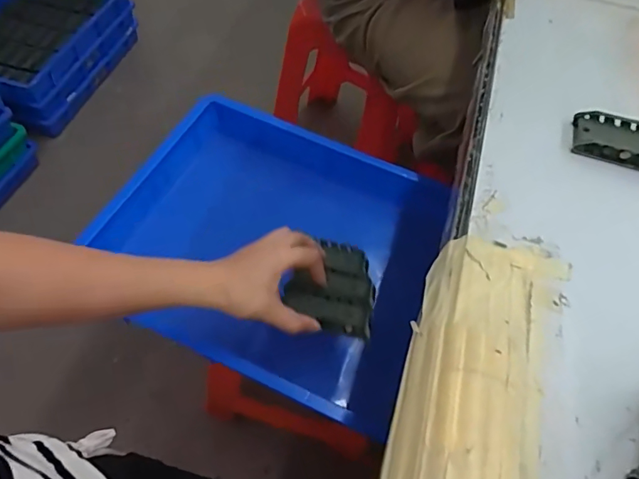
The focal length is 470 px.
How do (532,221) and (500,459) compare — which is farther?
(532,221)

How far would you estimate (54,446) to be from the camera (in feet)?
1.234

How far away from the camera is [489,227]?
0.357 metres

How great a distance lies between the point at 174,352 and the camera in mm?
1058

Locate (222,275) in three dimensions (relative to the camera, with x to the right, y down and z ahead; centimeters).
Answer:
(-9.4, 3.5, 44.6)

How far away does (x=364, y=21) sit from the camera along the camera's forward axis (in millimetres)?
860

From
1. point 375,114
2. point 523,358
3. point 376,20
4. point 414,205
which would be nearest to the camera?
point 523,358

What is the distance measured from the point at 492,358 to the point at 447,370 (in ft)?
0.093

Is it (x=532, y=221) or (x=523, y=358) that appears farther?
(x=532, y=221)

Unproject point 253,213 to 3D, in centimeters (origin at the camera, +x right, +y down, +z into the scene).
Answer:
(-10.3, -4.0, 72.3)

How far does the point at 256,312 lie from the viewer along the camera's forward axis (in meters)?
0.447

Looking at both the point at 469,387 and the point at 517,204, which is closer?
the point at 469,387

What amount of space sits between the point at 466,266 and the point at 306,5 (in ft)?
2.805

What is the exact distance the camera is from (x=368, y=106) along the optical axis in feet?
3.817

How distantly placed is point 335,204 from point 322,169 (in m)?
0.057

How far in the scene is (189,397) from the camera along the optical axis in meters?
1.074

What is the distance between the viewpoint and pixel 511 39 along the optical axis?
0.499 metres

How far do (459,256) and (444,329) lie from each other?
0.202 ft

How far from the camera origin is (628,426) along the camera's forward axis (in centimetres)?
28.5

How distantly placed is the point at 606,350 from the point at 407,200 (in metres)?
0.402

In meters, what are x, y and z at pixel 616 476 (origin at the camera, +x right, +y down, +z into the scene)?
(0.166, 0.133, 0.267)

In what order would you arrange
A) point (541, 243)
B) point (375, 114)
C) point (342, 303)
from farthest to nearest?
1. point (375, 114)
2. point (342, 303)
3. point (541, 243)

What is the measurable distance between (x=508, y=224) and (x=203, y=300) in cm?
27.4
